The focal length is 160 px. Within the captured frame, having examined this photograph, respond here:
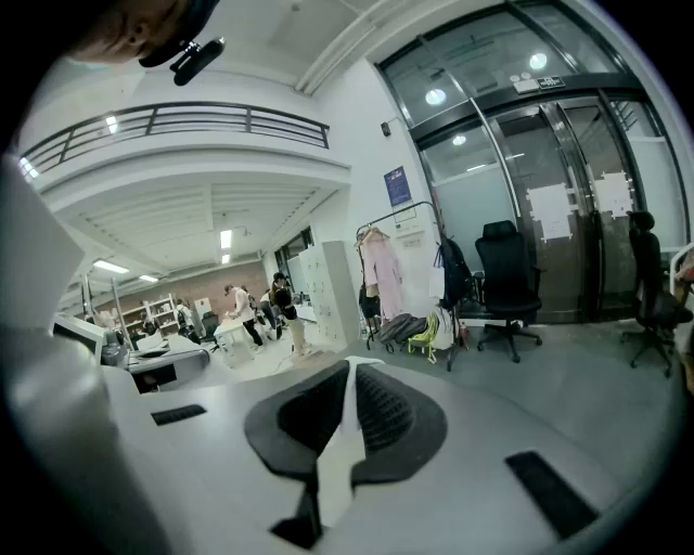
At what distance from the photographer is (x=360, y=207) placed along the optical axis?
7.752 ft

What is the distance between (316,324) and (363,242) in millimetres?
3141

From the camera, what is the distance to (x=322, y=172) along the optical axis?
6.607ft

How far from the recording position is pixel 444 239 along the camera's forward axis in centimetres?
127.9

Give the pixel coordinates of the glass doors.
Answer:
[565, 218]

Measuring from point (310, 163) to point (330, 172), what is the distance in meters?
0.323

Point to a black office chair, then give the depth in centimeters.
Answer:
[505, 284], 128.7 centimeters

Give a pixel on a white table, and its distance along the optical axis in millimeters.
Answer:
[233, 327], 2857 millimeters

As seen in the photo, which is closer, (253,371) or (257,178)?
(257,178)

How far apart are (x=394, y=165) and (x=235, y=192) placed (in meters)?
2.317

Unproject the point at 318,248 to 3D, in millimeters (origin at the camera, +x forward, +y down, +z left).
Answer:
(2620, -527, 558)

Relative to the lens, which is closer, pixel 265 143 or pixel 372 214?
pixel 265 143

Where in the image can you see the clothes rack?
[402,278]

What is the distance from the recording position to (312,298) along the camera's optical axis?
313.9 centimetres

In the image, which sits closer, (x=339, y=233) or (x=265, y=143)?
(x=265, y=143)

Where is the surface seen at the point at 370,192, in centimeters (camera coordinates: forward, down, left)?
(216.6, -126.6, -25.5)

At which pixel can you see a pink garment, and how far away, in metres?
[380,270], 1.759 metres

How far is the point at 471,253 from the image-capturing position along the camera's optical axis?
5.827 ft

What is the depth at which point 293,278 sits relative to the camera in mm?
5106

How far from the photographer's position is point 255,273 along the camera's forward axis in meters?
5.146

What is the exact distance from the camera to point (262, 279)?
5.255m

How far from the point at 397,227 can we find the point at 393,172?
2.319 feet
